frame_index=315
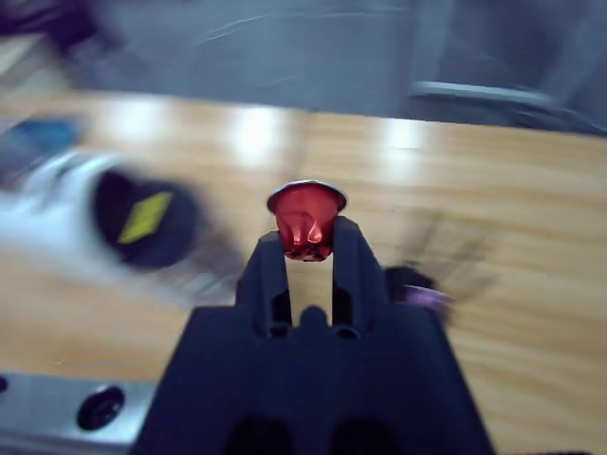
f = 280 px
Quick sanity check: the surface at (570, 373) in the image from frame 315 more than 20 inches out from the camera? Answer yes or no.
No

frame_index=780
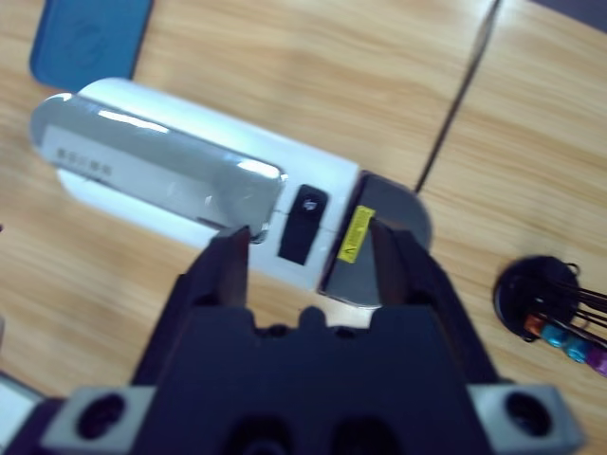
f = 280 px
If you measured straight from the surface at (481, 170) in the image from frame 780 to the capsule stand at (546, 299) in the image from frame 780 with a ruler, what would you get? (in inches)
7.3

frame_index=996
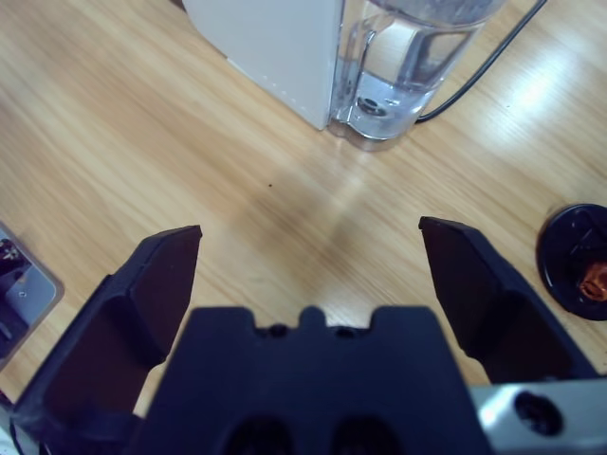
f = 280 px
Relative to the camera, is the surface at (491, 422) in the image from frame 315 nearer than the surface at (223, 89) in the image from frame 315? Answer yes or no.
Yes

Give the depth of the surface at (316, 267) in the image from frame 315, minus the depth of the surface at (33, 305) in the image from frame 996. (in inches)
6.5

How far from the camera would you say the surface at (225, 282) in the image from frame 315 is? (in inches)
13.7

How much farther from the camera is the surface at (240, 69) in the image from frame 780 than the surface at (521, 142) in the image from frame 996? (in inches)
4.0

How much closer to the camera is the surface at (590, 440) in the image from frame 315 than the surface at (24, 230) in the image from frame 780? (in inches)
4.9

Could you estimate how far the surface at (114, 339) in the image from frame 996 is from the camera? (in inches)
2.8

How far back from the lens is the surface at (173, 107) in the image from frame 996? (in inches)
11.1

